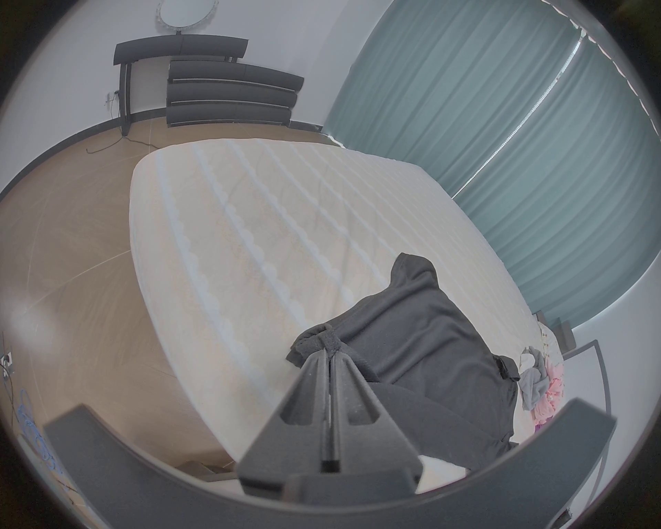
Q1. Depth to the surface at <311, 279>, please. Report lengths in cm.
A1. 23.0

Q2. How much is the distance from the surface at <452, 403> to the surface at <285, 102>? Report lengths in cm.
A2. 222.4

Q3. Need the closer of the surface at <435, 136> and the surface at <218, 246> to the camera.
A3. surface at <218, 246>

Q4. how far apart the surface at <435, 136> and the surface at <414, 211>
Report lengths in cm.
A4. 124.5

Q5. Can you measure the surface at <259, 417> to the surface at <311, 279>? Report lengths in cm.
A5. 16.6

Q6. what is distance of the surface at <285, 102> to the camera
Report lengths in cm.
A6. 133.6

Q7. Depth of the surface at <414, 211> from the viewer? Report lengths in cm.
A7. 52.1

